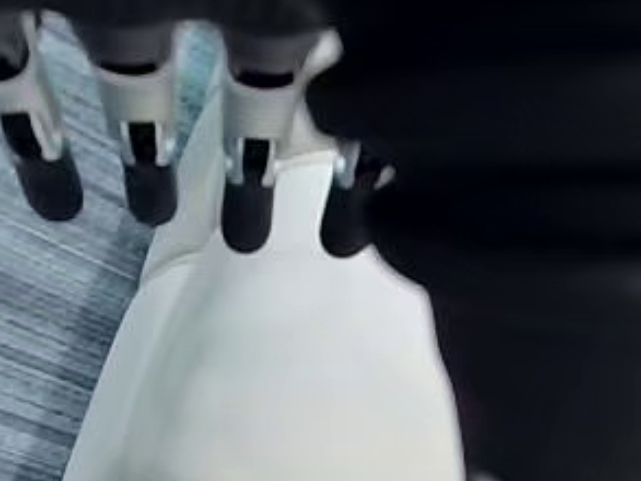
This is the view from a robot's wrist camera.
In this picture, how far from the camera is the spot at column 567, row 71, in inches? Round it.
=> Looks like 2 in.
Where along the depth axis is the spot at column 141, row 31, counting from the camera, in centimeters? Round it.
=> Looks like 12 cm.
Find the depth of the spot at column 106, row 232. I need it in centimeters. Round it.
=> 63 cm from the camera.
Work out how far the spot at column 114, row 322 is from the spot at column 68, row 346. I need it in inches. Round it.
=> The distance is about 2 in.
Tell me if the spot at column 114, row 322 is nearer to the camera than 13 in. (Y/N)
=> N
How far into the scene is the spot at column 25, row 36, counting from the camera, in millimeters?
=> Close to 116 mm.
